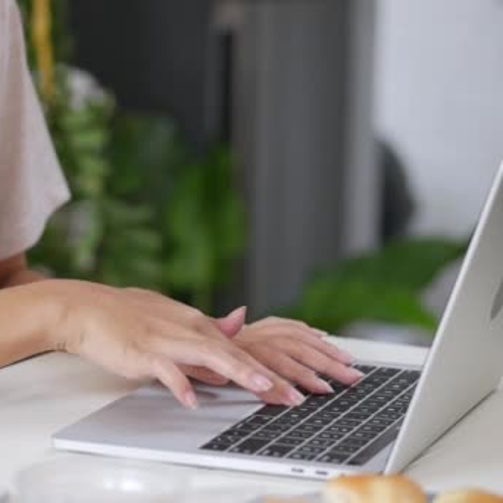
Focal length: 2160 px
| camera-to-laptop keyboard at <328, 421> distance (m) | 1.29 |
